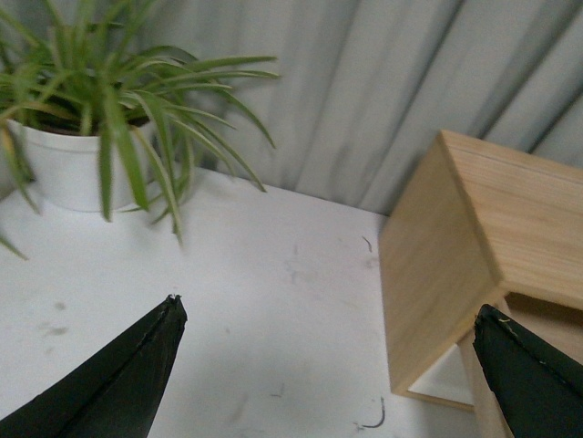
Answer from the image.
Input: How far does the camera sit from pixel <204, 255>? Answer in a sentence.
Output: The range from the camera to pixel <204, 255> is 505 millimeters.
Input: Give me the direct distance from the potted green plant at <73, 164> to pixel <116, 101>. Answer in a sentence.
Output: The actual distance between the potted green plant at <73, 164> and pixel <116, 101> is close to 97 millimeters.
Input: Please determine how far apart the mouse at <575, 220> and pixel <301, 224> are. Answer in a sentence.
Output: I'd need a view that shows the mouse, and this one doesn't.
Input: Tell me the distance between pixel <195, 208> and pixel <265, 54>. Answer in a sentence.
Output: The 3D distance between pixel <195, 208> and pixel <265, 54> comes to 248 millimeters.
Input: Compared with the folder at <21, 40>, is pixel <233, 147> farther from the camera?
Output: I can't tell, because I don't see any folder.
